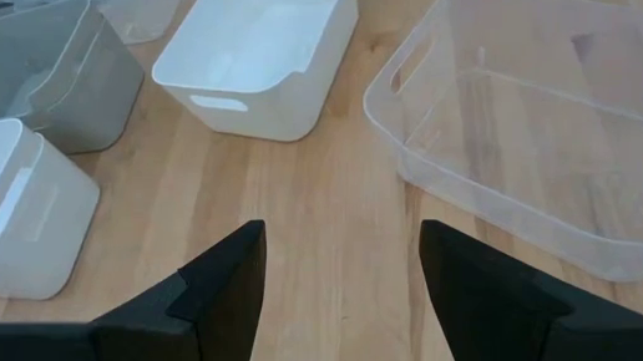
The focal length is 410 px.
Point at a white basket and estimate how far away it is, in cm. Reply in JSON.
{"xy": [246, 66], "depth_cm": 44.2}
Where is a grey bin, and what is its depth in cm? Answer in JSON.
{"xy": [62, 56], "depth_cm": 37.5}
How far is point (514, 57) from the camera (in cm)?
33.9
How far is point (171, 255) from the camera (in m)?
0.355
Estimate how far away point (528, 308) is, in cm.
6.2
